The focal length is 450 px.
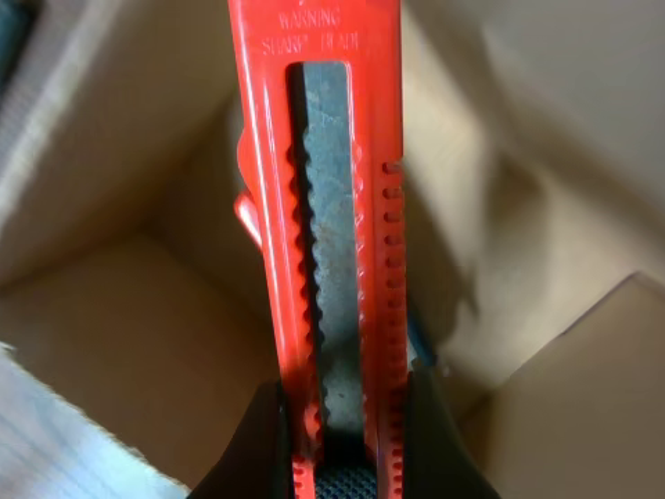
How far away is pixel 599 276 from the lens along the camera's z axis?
195 mm

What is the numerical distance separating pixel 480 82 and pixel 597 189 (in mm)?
67

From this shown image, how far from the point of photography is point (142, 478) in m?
0.258

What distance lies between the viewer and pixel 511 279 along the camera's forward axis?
0.656ft

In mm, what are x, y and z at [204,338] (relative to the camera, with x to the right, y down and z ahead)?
(-50, 35, 178)

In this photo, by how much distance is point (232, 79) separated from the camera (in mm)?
176

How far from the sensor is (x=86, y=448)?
0.257 meters

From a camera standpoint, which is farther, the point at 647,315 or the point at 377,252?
the point at 647,315

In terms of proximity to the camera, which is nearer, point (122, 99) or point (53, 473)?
point (122, 99)

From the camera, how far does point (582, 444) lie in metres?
0.159

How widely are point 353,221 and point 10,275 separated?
0.384ft

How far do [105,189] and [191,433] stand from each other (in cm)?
8.4

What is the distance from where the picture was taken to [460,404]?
0.725 ft

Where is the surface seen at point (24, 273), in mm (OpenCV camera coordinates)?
(-95, 7, 139)

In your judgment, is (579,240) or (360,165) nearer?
(360,165)

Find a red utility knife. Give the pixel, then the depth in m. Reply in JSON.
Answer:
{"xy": [342, 208], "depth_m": 0.070}

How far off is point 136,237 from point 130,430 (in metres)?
0.094

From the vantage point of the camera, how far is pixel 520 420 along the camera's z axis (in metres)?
0.192
